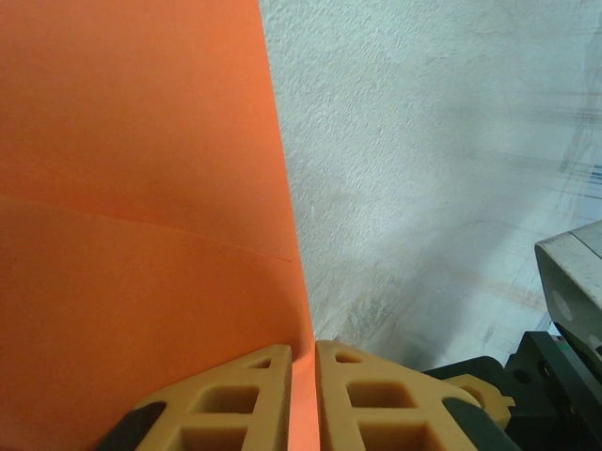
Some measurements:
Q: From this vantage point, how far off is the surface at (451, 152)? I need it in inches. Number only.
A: 5.4
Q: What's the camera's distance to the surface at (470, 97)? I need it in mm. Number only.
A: 136
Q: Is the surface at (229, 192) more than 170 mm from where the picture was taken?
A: No
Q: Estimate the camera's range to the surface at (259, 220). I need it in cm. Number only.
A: 7.5
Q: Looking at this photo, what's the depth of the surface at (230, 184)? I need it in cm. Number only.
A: 6.8
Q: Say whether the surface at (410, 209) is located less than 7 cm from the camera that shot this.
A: No
